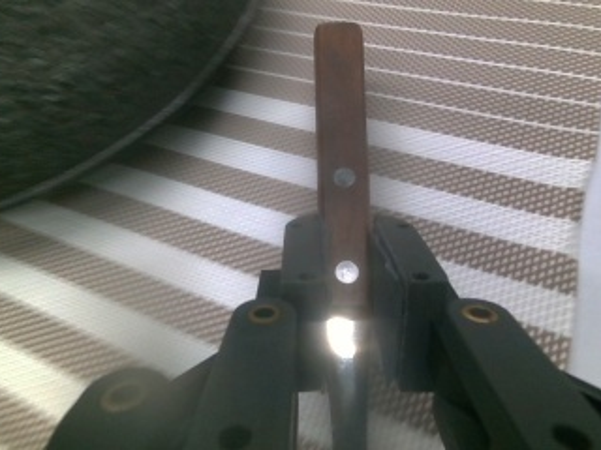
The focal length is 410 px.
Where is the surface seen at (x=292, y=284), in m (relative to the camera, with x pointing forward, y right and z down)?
(0.074, -0.001, 0.011)

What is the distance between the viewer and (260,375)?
5.4cm

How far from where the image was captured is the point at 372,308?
86mm

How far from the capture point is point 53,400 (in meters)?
0.112

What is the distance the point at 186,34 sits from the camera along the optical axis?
158 mm

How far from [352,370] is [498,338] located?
0.099 ft

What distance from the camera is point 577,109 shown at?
13.0 centimetres

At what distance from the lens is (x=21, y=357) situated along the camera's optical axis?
11.9 cm

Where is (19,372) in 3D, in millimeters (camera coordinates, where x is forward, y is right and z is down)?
(117, -80, 42)

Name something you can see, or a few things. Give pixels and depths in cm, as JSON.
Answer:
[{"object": "black plate", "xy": [32, 85], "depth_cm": 16.5}, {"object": "wooden-handled utensil", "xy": [339, 141], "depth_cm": 9.8}, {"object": "striped placemat", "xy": [493, 120], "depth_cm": 13.3}]

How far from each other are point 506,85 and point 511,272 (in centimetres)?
7.0

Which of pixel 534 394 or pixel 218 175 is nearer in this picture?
pixel 534 394

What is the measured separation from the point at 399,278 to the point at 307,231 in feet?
0.083

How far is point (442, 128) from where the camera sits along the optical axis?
13.5 centimetres

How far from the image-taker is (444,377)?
68 millimetres

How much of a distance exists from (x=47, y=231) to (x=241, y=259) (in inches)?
2.77

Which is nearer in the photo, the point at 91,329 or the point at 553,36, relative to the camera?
the point at 91,329

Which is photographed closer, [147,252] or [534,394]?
[534,394]
